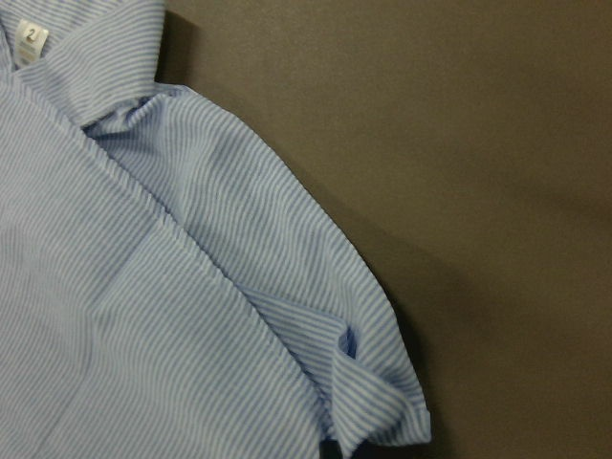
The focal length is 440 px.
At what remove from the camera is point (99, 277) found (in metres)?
0.191

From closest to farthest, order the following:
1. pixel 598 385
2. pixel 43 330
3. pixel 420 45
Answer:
1. pixel 598 385
2. pixel 420 45
3. pixel 43 330

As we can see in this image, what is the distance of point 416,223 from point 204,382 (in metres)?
0.099

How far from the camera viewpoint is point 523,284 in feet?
0.481

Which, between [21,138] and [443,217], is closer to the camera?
[443,217]

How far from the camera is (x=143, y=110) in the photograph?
195 mm

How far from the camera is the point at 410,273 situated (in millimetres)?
159

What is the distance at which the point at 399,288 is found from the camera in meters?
0.161

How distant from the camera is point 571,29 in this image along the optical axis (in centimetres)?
14.7

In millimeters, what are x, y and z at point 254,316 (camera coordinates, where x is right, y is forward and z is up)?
(-20, 170, -34)

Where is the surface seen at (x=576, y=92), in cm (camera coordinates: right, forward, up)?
(8.9, 14.5, 4.5)

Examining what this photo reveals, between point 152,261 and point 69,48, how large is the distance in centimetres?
11.7

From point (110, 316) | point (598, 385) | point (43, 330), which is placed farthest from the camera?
point (43, 330)

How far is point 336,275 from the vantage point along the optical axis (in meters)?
0.166

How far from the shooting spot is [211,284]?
17.6cm

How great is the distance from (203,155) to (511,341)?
0.137m

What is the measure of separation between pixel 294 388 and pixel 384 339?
38mm

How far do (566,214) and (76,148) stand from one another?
0.203 meters

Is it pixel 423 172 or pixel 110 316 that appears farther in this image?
pixel 110 316

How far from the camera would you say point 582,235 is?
14.2 cm

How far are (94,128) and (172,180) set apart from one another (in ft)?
0.158

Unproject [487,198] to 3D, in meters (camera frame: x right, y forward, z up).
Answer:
(0.062, 0.152, 0.010)

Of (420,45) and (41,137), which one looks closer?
(420,45)
